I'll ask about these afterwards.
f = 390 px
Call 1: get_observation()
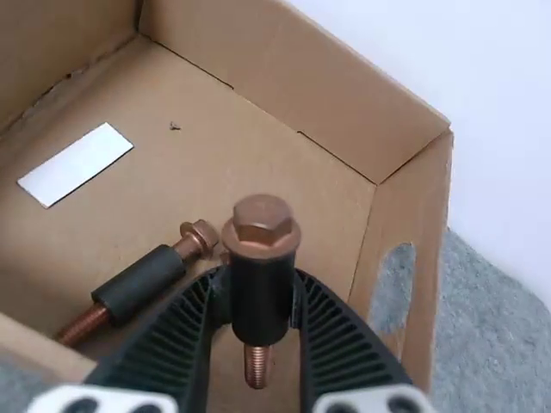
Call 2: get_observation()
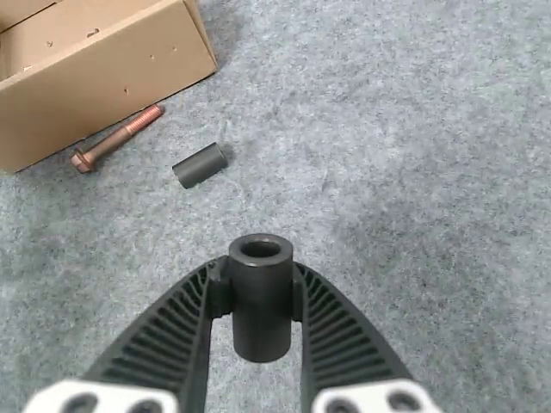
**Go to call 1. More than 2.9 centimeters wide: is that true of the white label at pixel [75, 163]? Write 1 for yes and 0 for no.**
0

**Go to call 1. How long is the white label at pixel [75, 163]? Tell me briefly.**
That's around 4.9 centimeters.

